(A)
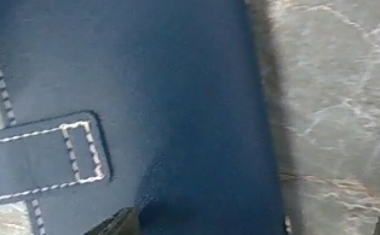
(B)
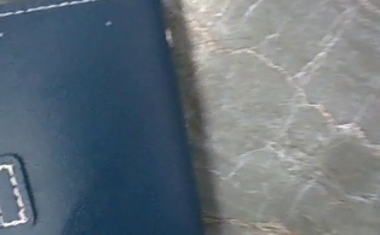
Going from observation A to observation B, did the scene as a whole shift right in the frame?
No.
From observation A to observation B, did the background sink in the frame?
Yes.
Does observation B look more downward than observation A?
No.
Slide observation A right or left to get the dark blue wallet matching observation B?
Left.
